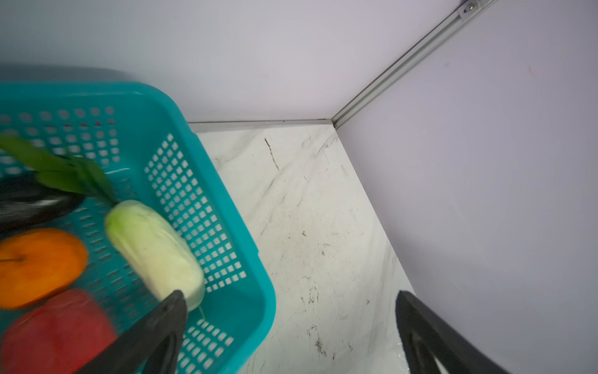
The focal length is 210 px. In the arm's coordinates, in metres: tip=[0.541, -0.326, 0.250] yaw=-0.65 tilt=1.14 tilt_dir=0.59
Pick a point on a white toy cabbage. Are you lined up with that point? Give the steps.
White toy cabbage: pixel (155, 249)
Where the gripper would land, going straight down: (181, 321)
Error right in the image ~ -0.051 m
Error up in the image ~ 0.057 m
Image right, in the arm's axes = (cos(yaw), sin(yaw)) = (cos(-0.65), sin(-0.65)) = (0.796, -0.605)
Image up, in the arm's axes = (-sin(yaw), cos(yaw)) = (0.605, 0.796)
Move = error right * image right + error up * image up = -0.051 * (0.796, -0.605) + 0.057 * (0.605, 0.796) = (-0.006, 0.076) m
Goal = tip + move = (0.541, -0.326) + (-0.006, 0.076) = (0.535, -0.250) m
Length of the move = sqrt((-0.006)**2 + 0.076**2) = 0.076 m
Lined up (within 0.02 m)? 0.076 >= 0.02, so no
